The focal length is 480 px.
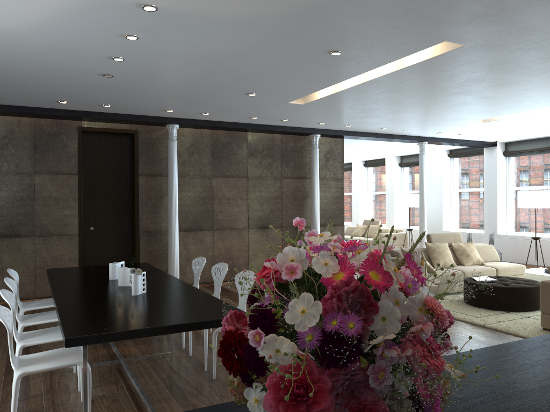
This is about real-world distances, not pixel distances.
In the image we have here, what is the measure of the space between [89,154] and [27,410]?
214 inches

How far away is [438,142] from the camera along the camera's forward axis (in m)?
11.1

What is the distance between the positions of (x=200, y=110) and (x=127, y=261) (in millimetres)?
3045

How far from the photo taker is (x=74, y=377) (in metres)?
4.17

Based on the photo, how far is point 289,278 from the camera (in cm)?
93

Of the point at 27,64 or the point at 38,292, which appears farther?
the point at 38,292

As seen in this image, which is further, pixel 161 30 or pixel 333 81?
pixel 333 81

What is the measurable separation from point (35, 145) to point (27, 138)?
0.53 feet

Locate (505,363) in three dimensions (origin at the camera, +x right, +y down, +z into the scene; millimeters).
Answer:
(822, 563, 1702)

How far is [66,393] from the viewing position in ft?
12.5

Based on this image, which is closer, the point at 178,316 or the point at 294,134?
the point at 178,316

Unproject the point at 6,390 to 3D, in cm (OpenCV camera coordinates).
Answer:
(-218, 151, 388)

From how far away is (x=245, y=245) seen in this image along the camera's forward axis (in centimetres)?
929

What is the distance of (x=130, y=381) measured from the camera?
4.07 m

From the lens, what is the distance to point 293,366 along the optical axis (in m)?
0.88

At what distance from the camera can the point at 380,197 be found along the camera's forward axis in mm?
16522

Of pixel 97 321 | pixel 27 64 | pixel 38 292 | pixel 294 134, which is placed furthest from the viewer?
pixel 294 134

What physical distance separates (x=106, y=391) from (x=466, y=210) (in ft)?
38.2

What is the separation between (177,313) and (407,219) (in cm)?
1292

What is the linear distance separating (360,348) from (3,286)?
26.1ft

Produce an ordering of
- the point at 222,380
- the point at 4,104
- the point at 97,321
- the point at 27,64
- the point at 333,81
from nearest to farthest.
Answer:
the point at 97,321 → the point at 222,380 → the point at 27,64 → the point at 333,81 → the point at 4,104

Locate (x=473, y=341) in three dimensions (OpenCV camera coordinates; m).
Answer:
(2.14, 1.46, 5.12)

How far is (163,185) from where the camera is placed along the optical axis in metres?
8.55
